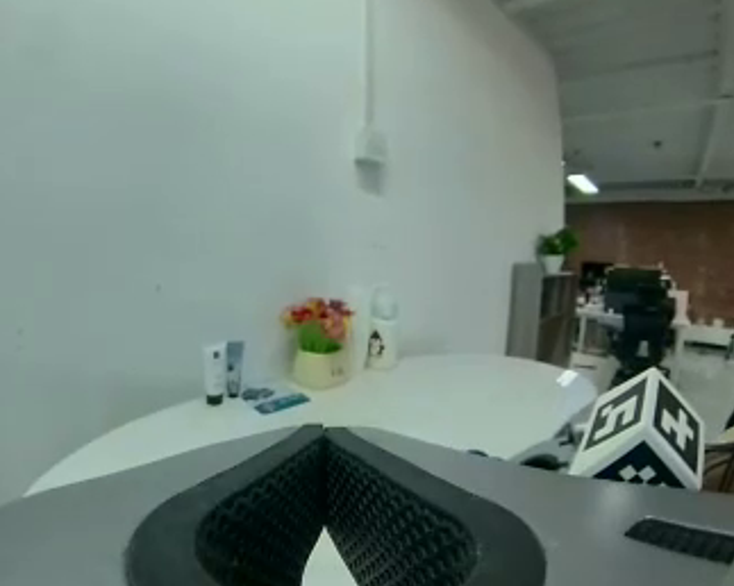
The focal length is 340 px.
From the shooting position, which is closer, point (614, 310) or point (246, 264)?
point (246, 264)

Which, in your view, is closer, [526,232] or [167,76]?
[167,76]

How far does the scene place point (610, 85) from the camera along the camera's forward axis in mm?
2678

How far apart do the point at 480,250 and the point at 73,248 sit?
4.601ft

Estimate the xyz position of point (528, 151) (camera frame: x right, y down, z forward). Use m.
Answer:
(0.972, -0.812, 1.870)

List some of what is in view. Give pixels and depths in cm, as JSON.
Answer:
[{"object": "table", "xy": [421, 394], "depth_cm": 77.0}]

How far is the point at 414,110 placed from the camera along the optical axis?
106.0 centimetres

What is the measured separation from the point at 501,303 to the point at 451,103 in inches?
37.31

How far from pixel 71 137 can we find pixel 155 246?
24.9 centimetres

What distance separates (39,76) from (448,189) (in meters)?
1.227

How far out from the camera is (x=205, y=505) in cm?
6.3

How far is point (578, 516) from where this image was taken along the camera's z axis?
0.059 meters

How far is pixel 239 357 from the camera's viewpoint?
63.6 cm

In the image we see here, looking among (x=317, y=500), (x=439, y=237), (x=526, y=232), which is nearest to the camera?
(x=317, y=500)

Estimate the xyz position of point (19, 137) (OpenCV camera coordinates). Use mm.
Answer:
(-557, -245, 349)

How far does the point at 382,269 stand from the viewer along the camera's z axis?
39.57 inches

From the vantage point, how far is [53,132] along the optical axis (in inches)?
15.30

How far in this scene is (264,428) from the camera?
556 mm
